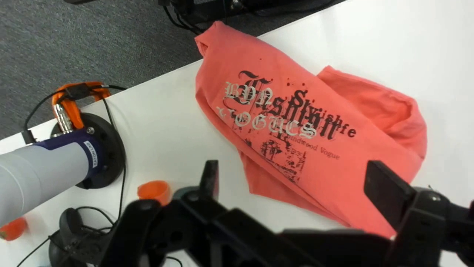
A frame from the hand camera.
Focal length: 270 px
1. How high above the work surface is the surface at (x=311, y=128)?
0.054 m.
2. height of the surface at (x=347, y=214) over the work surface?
0.062 m.
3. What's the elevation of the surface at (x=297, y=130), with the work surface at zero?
0.057 m.
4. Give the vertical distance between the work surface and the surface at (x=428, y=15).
0.000 m.
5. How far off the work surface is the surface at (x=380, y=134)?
0.049 m.
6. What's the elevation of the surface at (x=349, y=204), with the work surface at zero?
0.062 m.
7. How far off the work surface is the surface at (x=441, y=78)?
0.000 m.
